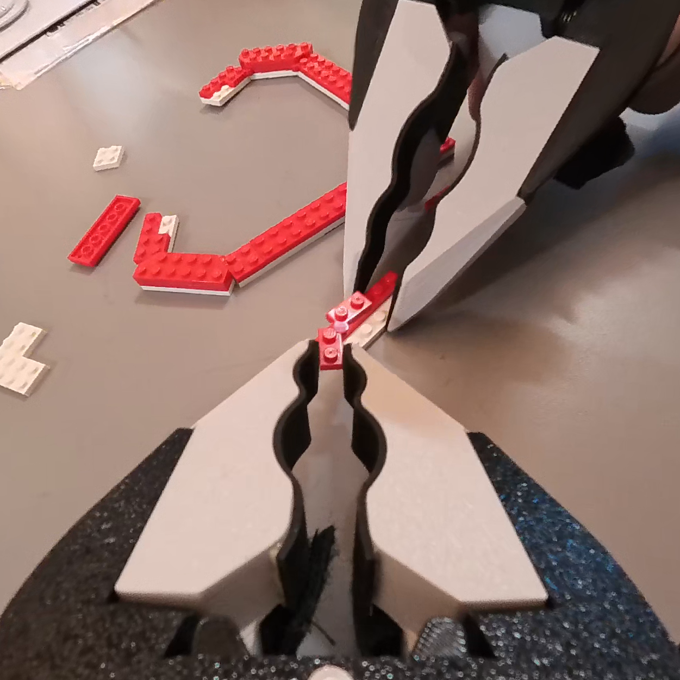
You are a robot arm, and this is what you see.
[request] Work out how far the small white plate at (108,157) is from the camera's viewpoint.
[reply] Around 0.28 m.
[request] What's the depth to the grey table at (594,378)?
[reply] Around 0.16 m.
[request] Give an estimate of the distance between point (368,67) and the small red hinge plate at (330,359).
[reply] Around 0.10 m.
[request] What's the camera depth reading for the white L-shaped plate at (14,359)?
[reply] Around 0.20 m.
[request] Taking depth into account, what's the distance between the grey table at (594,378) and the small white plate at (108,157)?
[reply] Around 0.29 m.
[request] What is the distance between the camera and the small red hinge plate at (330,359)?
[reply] Around 0.14 m.
